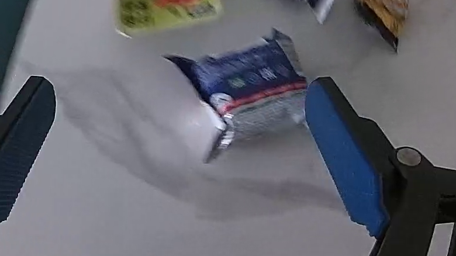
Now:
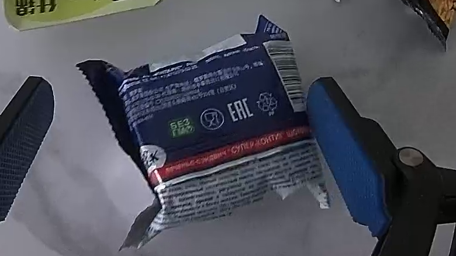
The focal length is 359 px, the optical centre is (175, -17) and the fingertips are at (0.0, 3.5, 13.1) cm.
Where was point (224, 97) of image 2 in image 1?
[260, 69]
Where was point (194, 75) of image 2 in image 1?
[241, 58]
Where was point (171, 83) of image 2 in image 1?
[227, 62]
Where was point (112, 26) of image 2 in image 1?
[185, 32]
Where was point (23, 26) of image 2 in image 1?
[129, 33]
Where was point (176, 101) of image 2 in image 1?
[233, 70]
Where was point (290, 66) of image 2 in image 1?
[293, 54]
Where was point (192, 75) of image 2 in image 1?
[239, 57]
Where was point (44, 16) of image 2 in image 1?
[143, 26]
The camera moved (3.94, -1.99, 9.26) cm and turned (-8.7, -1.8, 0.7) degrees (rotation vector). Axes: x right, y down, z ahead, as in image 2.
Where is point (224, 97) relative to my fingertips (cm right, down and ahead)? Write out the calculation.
In image 1: (260, 69)
Lens distortion: small
Corrected for the turn = (260, 69) rotated by (8.7, 1.8, -0.7) degrees = (271, 12)
Shift in y = 12 - 97 = -85 px
Pixels from centre = 12 - (-17) = 29 px
Depth = (focal length · move down - pixels from centre · move ahead) / shift = (359 · (-1.99) - 29 · 9.26) / (-85) = (-714.41 - 268.54) / (-85) = -982.95 / (-85) = 11.6 cm
Right of the camera ≈ 1.6 cm
Down from the camera ≈ 3.9 cm
Offset = (right, down, depth) - fingertips = (1.6, 3.9, 11.6) - (0.0, 3.5, 13.1) = (1.6, 0.4, -1.5) cm
Is that point where the fingertips would close? yes
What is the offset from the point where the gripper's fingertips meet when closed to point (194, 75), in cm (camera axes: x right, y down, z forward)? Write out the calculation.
In image 1: (241, 58)
Lens distortion: small
Corrected for the turn = (241, 58) rotated by (8.7, 1.8, -0.7) degrees = (252, 2)
Shift in y = 2 - 75 = -73 px
Pixels from centre = 2 - (-17) = 19 px
Depth = (focal length · move down - pixels from centre · move ahead) / shift = (359 · (-1.99) - 19 · 9.26) / (-73) = (-714.41 - 175.94) / (-73) = -890.35 / (-73) = 12.2 cm
Right of the camera = (x - centre x) · depth / focal length = (194 - 175) · 12.2 / 359 = 0.6 cm
Down from the camera = (y - centre y) · depth / focal length = (75 - (-17)) · 12.2 / 359 = 3.1 cm
Offset = (right, down, depth) - fingertips = (0.6, 3.1, 12.2) - (0.0, 3.5, 13.1) = (0.6, -0.4, -0.9) cm
Is that point where the fingertips would close? yes
